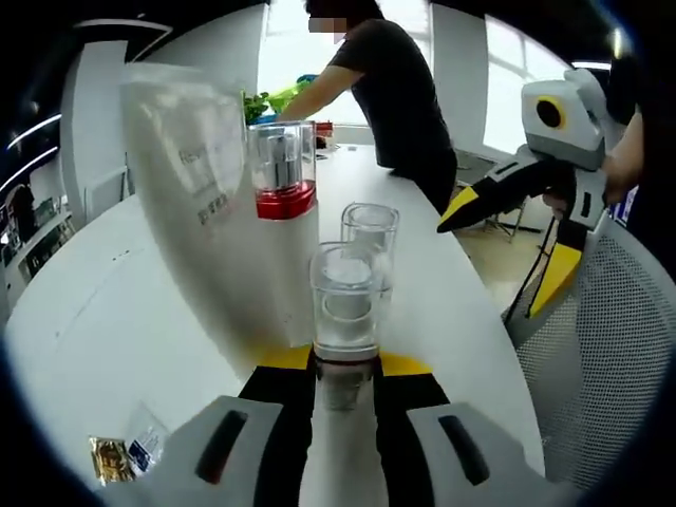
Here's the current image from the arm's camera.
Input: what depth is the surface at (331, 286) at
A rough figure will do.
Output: around 0.07 meters
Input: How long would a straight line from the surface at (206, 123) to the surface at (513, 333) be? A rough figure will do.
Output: around 0.30 meters
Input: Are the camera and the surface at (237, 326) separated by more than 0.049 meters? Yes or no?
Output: yes
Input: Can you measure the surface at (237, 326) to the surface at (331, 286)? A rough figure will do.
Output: around 0.04 meters
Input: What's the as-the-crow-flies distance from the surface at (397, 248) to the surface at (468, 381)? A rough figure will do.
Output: around 0.21 meters
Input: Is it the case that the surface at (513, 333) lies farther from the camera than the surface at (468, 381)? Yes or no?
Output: yes
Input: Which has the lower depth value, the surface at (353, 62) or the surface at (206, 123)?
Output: the surface at (206, 123)
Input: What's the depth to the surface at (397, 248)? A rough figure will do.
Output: around 0.32 meters
